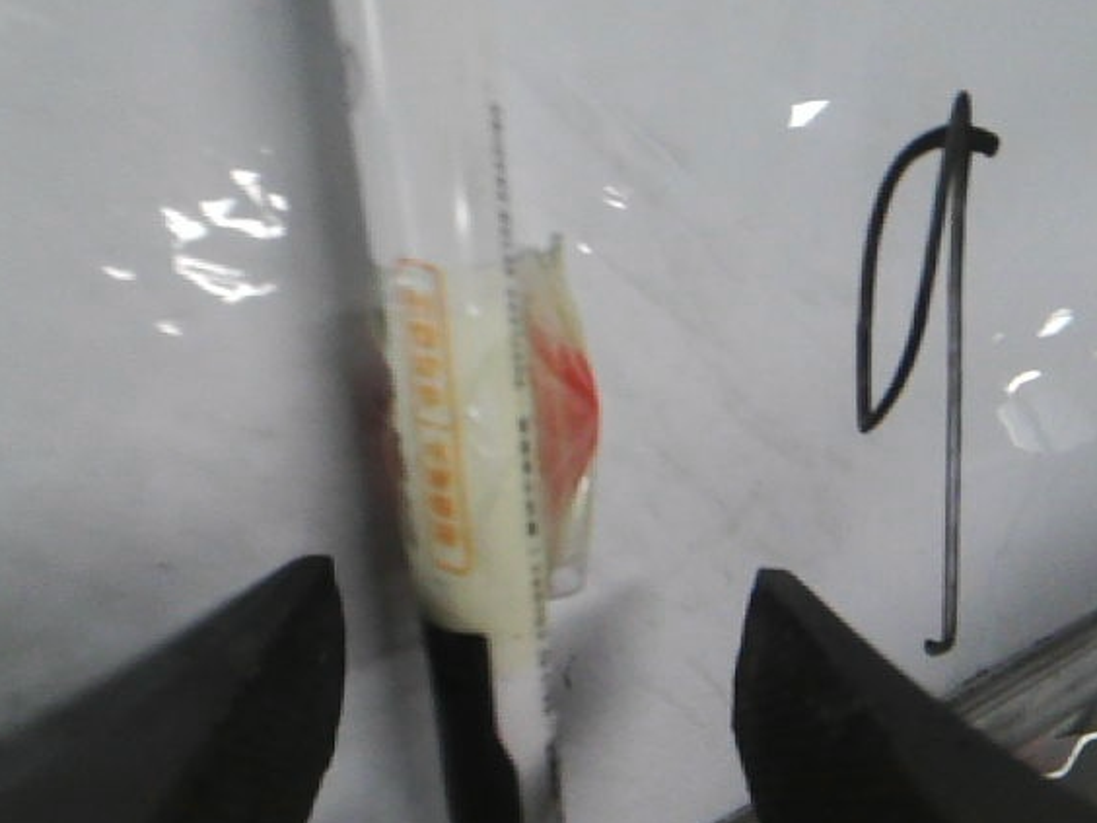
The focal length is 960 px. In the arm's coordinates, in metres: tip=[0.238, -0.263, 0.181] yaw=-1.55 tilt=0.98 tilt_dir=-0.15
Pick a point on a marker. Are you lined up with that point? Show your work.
Marker: pixel (454, 516)
Spot straight below the gripper: (539, 632)
Error right in the picture: about -0.015 m
Error up in the picture: about 0.004 m
Picture right, in the arm's axes = (cos(yaw), sin(yaw)) = (cos(-1.55), sin(-1.55)) = (0.021, -1.000)
Picture up, in the arm's axes = (-sin(yaw), cos(yaw)) = (1.000, 0.021)
Move = error right * picture right + error up * picture up = -0.015 * (0.021, -1.000) + 0.004 * (1.000, 0.021) = (0.004, 0.015) m
Target = tip + move = (0.238, -0.263) + (0.004, 0.015) = (0.242, -0.248) m
Length of the move = sqrt(0.004^2 + 0.015^2) = 0.016 m
Lined up (within 0.02 m)? 0.016 < 0.02, so yes
